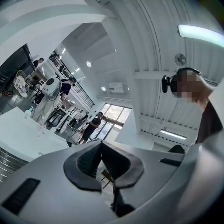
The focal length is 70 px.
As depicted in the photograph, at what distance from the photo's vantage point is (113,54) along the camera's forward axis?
12.894 feet

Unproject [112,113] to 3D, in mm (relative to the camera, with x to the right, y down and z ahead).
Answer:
(69, 151, 6585)

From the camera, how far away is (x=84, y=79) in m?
6.367

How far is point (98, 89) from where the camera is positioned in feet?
24.954

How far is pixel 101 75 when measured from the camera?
5.988 meters

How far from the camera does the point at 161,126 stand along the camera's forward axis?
2765mm

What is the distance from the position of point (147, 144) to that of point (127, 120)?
2198 millimetres

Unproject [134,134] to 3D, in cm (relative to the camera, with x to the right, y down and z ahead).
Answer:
(154.9, 154.9, 444.4)

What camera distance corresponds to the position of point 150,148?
3.620 metres

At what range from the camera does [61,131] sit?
7.397 ft

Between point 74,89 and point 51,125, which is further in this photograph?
point 74,89

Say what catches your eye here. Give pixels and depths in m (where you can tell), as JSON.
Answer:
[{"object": "cup", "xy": [42, 128], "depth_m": 0.462}, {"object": "sink", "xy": [19, 135]}]

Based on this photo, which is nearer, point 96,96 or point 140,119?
point 140,119

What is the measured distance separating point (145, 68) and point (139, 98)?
3.215 feet

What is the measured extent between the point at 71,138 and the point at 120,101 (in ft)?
17.791

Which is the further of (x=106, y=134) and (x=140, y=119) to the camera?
(x=106, y=134)

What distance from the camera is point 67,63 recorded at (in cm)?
517.7

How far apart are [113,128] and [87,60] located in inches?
271.38
